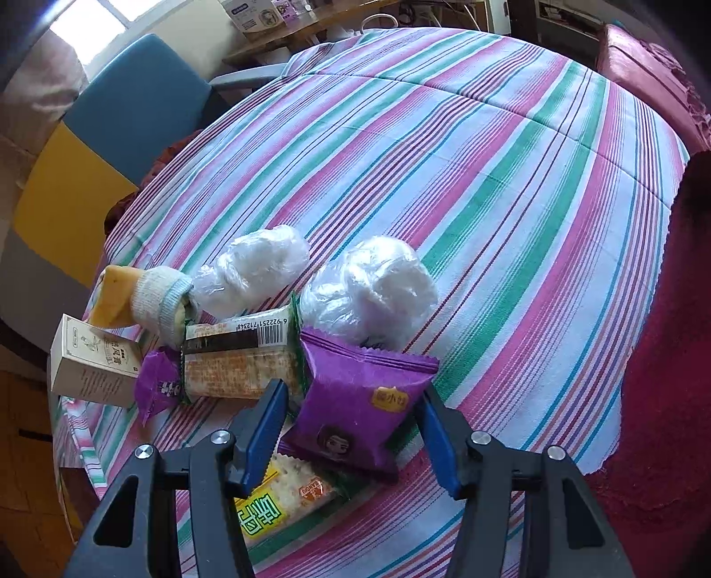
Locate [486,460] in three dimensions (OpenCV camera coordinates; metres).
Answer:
(0.039, 0.043, 0.063)

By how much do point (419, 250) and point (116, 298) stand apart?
0.24m

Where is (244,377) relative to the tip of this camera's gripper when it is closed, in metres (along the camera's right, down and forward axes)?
(-0.058, 0.000, 0.008)

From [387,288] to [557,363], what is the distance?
3.67 inches

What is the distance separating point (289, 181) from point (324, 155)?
0.04m

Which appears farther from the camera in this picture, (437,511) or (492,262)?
(492,262)

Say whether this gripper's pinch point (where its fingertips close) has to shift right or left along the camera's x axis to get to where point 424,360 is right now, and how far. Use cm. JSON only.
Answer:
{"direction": "right", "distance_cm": 3.0}

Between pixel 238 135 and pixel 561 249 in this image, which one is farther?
pixel 238 135

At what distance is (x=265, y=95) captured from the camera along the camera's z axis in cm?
31.3

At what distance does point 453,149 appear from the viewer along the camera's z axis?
0.17 metres

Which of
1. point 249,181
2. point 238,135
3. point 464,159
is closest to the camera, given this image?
point 464,159

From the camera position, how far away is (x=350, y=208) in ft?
0.58

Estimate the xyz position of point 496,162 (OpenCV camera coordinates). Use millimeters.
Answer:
(101, -102, 149)

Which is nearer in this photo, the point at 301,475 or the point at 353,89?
the point at 301,475

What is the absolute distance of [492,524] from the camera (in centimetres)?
4.1

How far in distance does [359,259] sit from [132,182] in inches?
34.12

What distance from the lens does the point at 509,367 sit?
0.11 meters

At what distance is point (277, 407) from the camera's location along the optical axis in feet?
0.33

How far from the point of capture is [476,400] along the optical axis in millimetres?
114

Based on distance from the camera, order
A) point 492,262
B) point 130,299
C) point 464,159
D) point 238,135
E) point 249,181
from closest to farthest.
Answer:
1. point 492,262
2. point 464,159
3. point 130,299
4. point 249,181
5. point 238,135

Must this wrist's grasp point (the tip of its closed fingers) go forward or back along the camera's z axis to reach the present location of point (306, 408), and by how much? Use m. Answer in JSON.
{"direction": "back", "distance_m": 0.030}

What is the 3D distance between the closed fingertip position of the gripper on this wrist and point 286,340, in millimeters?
39

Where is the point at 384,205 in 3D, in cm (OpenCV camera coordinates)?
(2.3, -6.9, 16.8)

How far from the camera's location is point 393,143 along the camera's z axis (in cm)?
18.4

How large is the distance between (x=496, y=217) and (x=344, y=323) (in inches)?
4.31

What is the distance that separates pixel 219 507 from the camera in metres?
0.05

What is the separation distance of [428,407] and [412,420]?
0.106 feet
